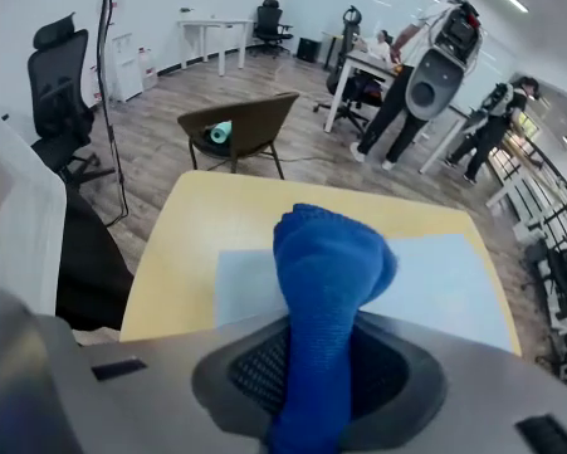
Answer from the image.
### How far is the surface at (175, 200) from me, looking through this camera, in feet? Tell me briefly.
The surface at (175, 200) sits 0.9 feet from the camera.

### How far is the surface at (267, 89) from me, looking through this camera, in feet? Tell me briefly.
The surface at (267, 89) sits 7.4 feet from the camera.

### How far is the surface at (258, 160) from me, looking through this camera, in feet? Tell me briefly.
The surface at (258, 160) sits 4.9 feet from the camera.

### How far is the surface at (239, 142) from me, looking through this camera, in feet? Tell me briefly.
The surface at (239, 142) sits 2.6 feet from the camera.

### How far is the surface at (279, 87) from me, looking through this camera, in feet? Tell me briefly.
The surface at (279, 87) sits 7.7 feet from the camera.

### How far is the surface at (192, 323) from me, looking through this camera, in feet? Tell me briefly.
The surface at (192, 323) sits 0.7 feet from the camera.

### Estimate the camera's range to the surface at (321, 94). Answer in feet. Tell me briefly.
The surface at (321, 94) lies at roughly 7.8 feet from the camera.

